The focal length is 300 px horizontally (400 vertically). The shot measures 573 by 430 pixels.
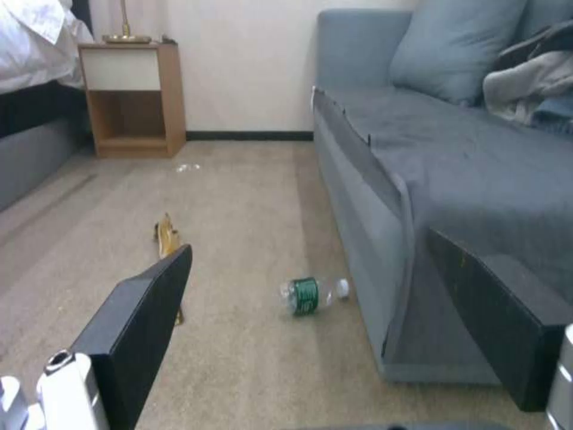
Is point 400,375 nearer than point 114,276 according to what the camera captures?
Yes

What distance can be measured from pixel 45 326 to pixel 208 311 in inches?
14.24

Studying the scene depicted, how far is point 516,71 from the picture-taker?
77.5 centimetres

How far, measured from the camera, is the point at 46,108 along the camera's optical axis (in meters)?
1.344

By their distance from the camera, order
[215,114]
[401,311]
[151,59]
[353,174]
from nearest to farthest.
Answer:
[401,311] < [353,174] < [151,59] < [215,114]

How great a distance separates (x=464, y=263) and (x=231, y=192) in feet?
3.937

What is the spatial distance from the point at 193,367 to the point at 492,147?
69.2 centimetres

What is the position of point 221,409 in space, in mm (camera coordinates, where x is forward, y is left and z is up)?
(513, 115, -261)

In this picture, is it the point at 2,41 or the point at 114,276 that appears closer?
the point at 114,276

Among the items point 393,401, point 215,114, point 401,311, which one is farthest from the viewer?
point 215,114

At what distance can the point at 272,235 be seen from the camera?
0.983 metres

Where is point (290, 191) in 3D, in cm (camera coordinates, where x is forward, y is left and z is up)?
(128.2, -1.7, 6.8)

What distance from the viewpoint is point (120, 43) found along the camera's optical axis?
1.428m

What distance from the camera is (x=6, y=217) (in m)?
1.057

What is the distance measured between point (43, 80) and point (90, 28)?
586 mm

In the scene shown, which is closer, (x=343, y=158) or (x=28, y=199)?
(x=343, y=158)

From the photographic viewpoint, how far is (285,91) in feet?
6.010

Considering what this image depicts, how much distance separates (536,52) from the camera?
30.60 inches

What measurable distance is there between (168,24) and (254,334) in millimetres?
1595

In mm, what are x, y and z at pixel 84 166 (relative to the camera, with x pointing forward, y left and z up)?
(1482, 1030, 174)

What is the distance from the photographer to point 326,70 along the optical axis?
1.635m

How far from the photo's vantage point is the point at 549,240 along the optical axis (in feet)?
1.304

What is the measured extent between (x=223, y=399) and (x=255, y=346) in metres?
0.113
